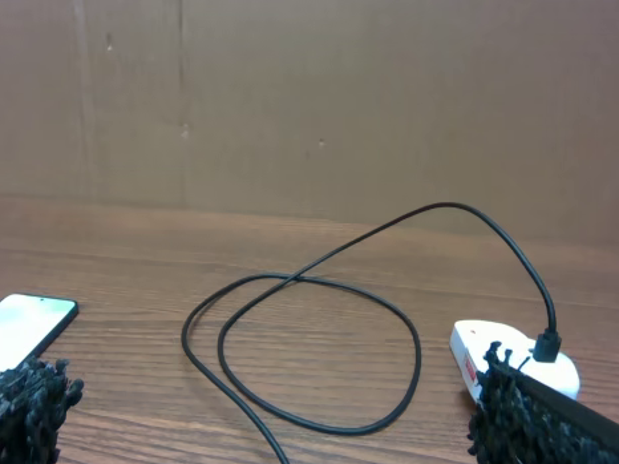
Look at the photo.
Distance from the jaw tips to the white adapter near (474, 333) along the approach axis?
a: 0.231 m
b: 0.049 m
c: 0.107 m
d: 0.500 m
a
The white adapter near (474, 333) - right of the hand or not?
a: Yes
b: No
a
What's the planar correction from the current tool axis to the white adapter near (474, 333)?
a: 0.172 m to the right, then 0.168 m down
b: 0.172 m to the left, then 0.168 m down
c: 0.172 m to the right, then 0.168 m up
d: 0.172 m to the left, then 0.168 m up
a
